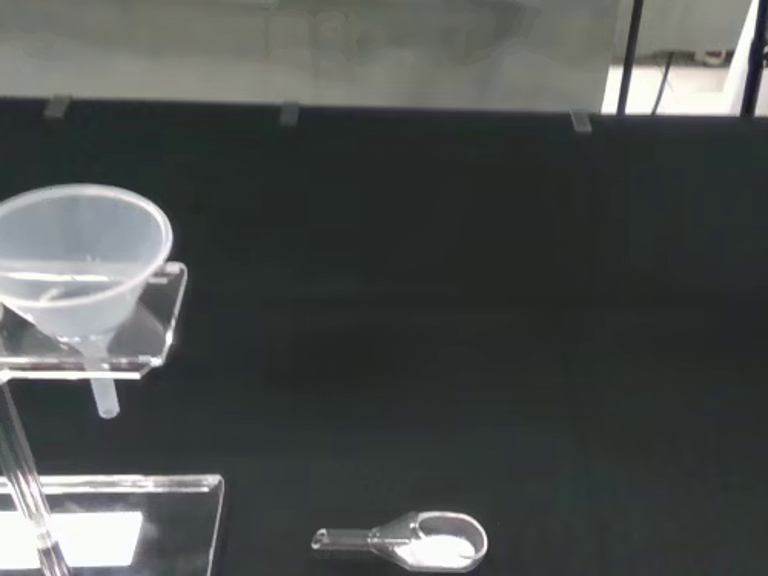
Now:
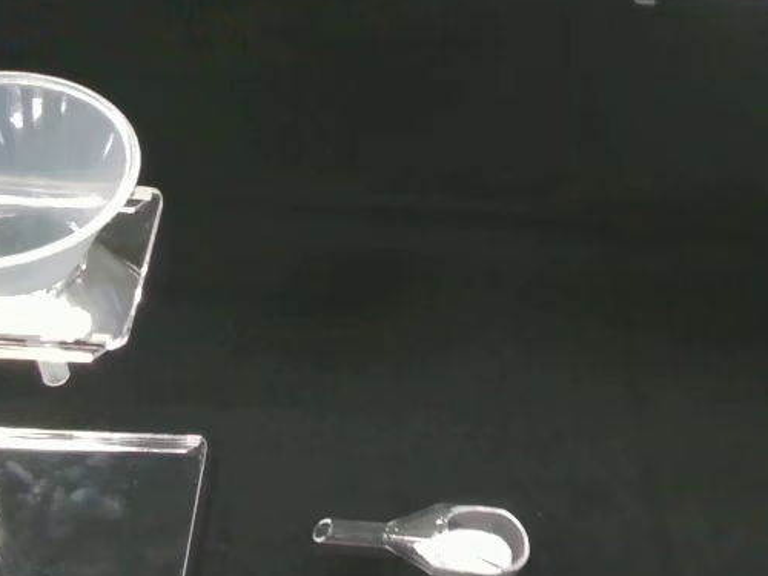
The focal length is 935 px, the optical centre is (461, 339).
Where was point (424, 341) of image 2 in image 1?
[400, 396]
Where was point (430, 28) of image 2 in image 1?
[401, 156]
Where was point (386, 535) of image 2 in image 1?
[369, 539]
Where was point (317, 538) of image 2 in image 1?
[314, 545]
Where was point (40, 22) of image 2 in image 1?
[80, 171]
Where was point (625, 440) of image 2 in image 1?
[568, 463]
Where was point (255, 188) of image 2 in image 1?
[259, 287]
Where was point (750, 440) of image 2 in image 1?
[672, 458]
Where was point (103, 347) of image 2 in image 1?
[147, 368]
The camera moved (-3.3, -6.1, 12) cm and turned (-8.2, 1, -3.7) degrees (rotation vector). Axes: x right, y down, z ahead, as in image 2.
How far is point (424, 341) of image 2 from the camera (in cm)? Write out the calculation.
Match in image 1: (400, 396)
Lens distortion: small
With the camera's turn undone = (400, 396) rotated by (8.2, -1, 3.7) degrees = (384, 257)
Parallax in y = 257 − 341 = -84 px
Pixels from centre = 257 − 339 = -82 px
Depth = (focal length × move down − pixels from centre × move ahead) / parallax = (935 × (-6.1) − (-82) × 12) / (-84) = (-5703.5 − (-984)) / (-84) = -4719.5 / (-84) = 56.2 cm
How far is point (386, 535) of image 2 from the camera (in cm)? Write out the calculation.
Match in image 1: (369, 539)
Lens distortion: small
With the camera's turn undone = (369, 539) rotated by (8.2, -1, 3.7) degrees = (346, 396)
Parallax in y = 396 − 535 = -139 px
Pixels from centre = 396 − 339 = 57 px
Depth = (focal length × move down − pixels from centre × move ahead) / parallax = (935 × (-6.1) − 57 × 12) / (-139) = (-5703.5 − 684) / (-139) = -6387.5 / (-139) = 46.0 cm
